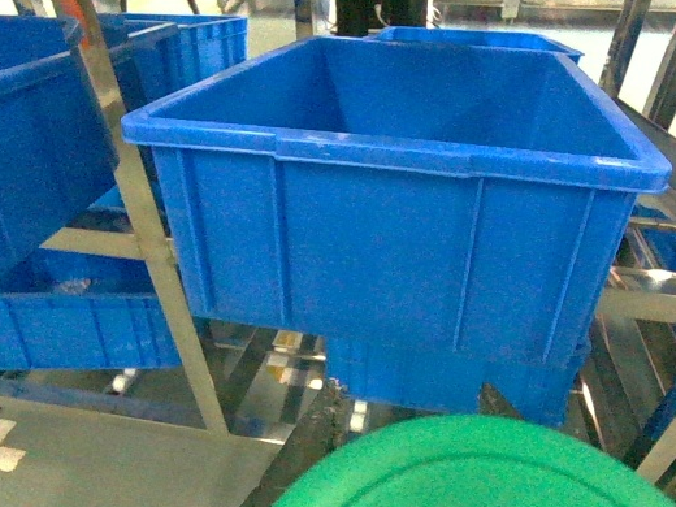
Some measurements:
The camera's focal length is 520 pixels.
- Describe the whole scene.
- Several blue plastic bins sit on a metal rack, with a large open one in the center and others behind, below and to the left. A rounded green object fills part of the bottom edge, with dark gripper-like parts just above it. A plain grayish floor is visible at the lower left.
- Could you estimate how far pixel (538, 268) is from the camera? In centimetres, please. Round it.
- 34 cm from the camera.
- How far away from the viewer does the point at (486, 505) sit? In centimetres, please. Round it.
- Maybe 7 cm.
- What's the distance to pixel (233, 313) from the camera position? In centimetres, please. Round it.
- It's roughly 43 cm from the lens.
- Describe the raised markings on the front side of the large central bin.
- Vertical ridges
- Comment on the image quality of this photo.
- The photo is grainy and slightly soft, with bright light in the background.
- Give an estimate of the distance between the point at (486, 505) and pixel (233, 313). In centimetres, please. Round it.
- It comes to 38 cm.
